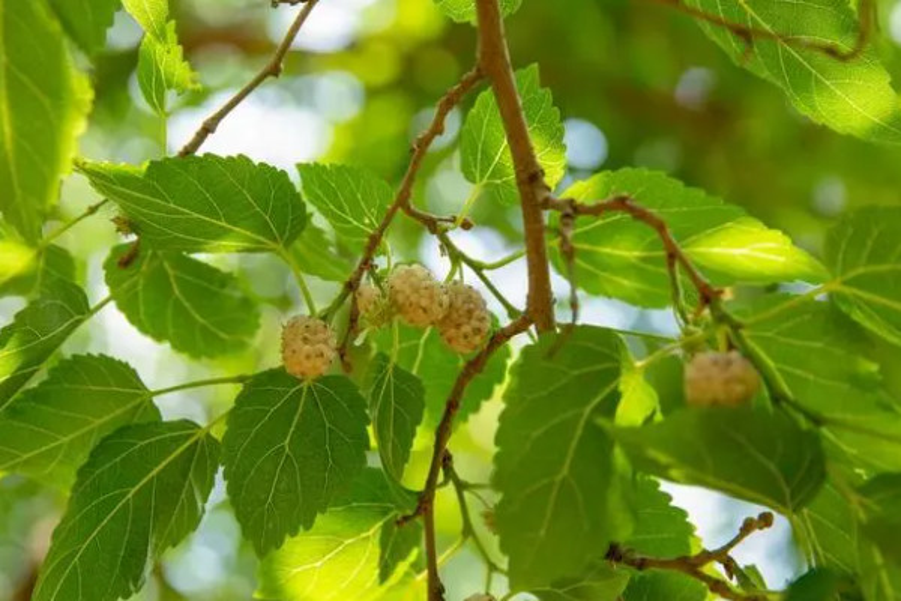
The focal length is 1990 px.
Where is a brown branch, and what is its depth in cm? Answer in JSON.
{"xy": [403, 206], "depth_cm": 47.9}
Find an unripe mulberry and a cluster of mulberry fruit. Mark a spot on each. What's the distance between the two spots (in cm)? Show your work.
Unripe mulberry: pixel (720, 379), depth ≈ 39.0 cm
Cluster of mulberry fruit: pixel (382, 308), depth ≈ 48.0 cm
Difference in the image plane ≈ 7.1 cm
Depth difference = 48.0 − 39.0 = 9.0 cm
Total distance = √(difference in the image plane² + depth difference²) = √(7.1² + 9.0²) = 11.5 cm
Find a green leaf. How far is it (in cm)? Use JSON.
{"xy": [690, 223], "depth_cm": 46.4}
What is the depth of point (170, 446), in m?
0.487
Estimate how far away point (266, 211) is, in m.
0.483
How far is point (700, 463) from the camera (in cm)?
38.6
